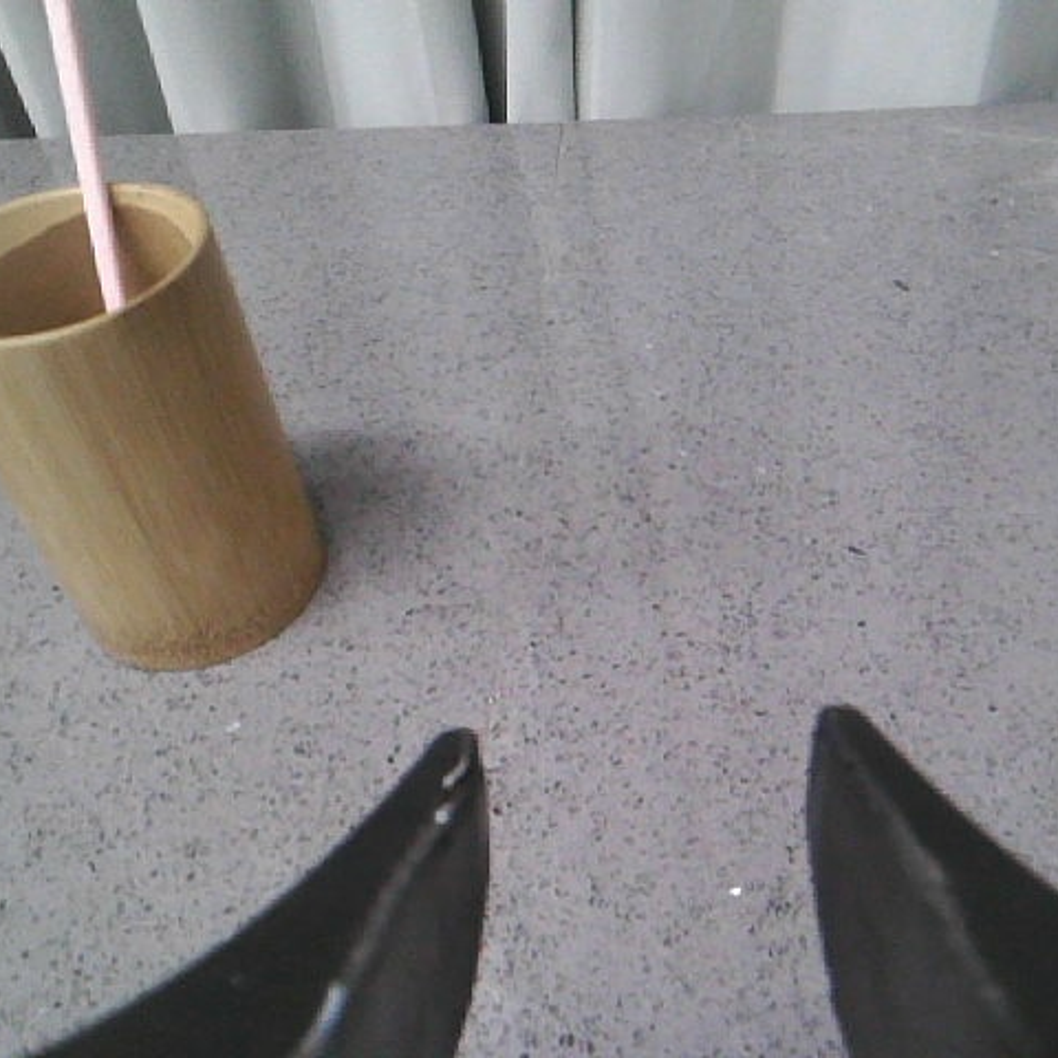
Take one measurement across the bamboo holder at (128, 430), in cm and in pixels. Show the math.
True size: about 14.8 cm
Edges: (37, 194), (202, 665)
Size in pixels = sqrt((202 - 37)^2 + (665 - 194)^2) = 499 px
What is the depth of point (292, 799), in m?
0.314
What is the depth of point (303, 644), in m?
0.356
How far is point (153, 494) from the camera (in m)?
0.299
